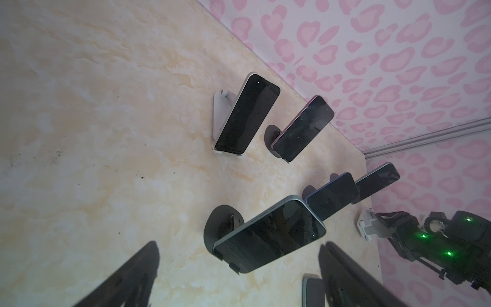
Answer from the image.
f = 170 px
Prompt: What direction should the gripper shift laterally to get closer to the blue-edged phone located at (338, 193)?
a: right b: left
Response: a

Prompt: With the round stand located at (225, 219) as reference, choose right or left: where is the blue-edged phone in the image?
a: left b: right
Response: b

